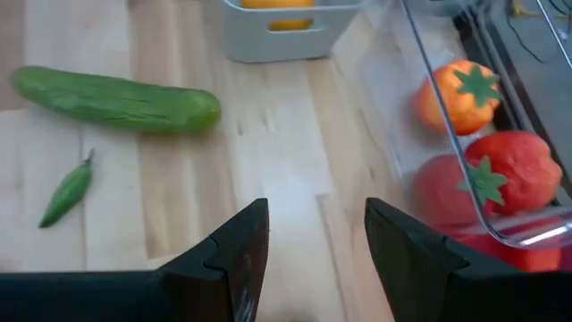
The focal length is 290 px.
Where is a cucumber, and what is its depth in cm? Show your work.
Pixel: (121, 103)
Edges: (15, 88), (220, 118)
Size in the image = √((220 − 15)² + (118 − 88)²) = 207 px
Real size ≈ 16.0 cm
Distance = focal length × real size / size in the image = 290 × 16.0 / 207 = 22.4 cm
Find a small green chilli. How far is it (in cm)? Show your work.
Pixel: (72, 188)
Edges: (60, 184), (81, 199)
Size in the image = √((81 − 60)² + (199 − 184)²) = 26 px
Real size ≈ 2.0 cm
Distance = focal length × real size / size in the image = 290 × 2.0 / 26 = 22.3 cm
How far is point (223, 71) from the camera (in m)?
0.301
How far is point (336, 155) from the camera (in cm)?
30.0
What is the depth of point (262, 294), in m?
0.247
